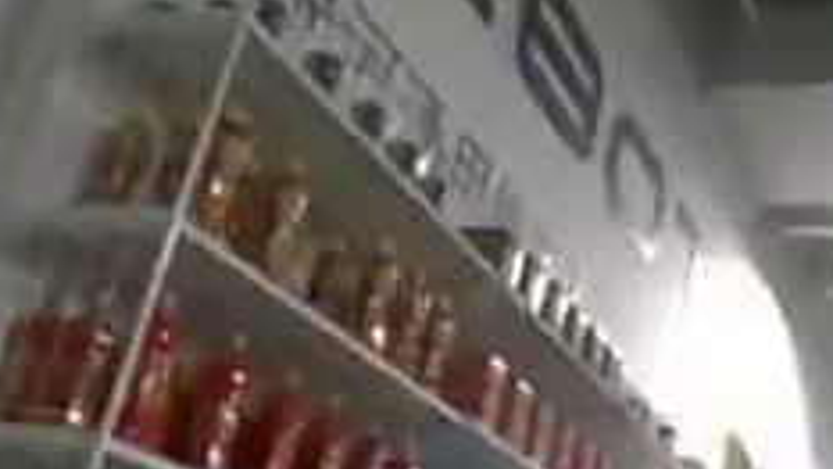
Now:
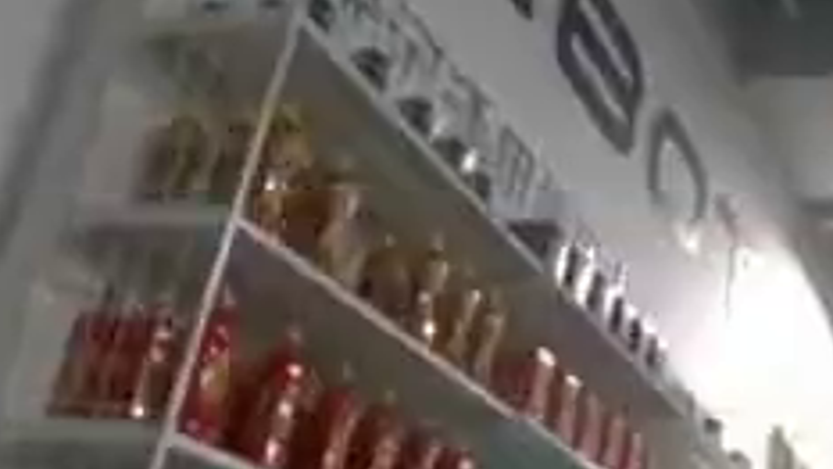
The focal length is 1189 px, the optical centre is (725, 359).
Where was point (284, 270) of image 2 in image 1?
[229, 275]
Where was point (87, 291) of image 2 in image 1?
[24, 294]
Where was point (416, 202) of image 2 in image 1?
[367, 207]
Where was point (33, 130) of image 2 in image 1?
out of view
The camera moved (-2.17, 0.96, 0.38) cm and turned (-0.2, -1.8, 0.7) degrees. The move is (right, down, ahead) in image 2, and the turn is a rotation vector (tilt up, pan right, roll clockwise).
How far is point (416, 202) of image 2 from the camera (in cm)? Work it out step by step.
Match in image 1: (367, 207)
Lens distortion: small
With the camera's turn undone = (367, 207) rotated by (0.2, 1.8, -0.7) degrees = (405, 208)
Shift in x = 405 − 416 = -11 px
Pixels from centre = 405 − 725 = -320 px
Depth = (focal length × move right − pixels from centre × move ahead) ÷ shift = (1189 × (-2.17) − (-320) × 0.38) ÷ (-11) = (-2580.13 − (-121.6)) ÷ (-11) = -2458.53 ÷ (-11) = 223.5 cm
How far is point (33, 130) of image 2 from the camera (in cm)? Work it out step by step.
Match in image 1: out of view, so can't triangulate
Estimated depth ≈ 169.3 cm
